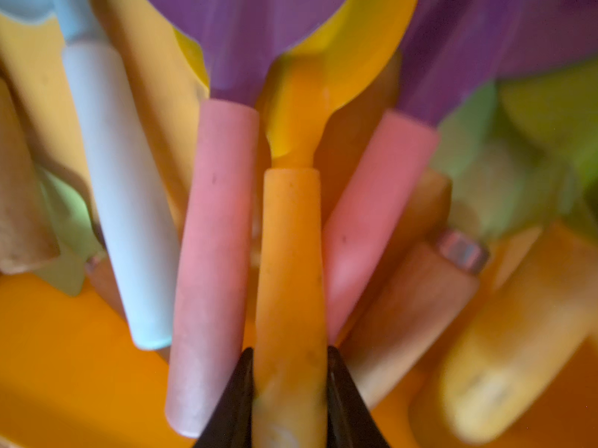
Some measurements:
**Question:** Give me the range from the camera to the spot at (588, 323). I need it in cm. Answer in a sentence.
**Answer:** From where the picture was taken, the spot at (588, 323) is about 6.4 cm away.

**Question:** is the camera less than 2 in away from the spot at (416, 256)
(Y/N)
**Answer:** N

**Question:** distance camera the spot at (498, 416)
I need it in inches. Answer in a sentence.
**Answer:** The camera is separated from the spot at (498, 416) by 3.2 in.

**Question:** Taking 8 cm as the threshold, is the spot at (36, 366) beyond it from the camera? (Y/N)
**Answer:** Y

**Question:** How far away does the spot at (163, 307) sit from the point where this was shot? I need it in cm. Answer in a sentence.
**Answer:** The spot at (163, 307) has a depth from the camera of 9.4 cm.

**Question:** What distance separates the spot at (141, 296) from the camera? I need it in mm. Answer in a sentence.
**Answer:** The distance from the camera to the spot at (141, 296) is 93 mm.

